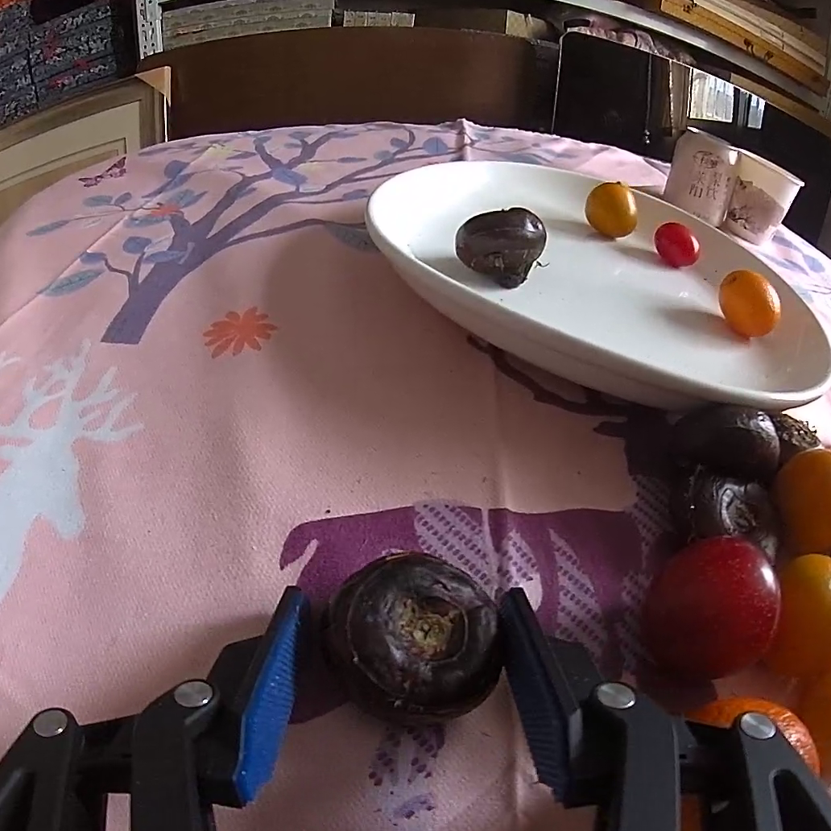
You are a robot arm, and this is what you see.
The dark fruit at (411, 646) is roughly 3.9 cm across.
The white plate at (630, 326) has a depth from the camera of 21.0 cm.
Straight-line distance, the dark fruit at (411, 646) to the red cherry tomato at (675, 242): 29.2 cm.
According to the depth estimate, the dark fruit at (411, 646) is 10.2 cm from the camera.
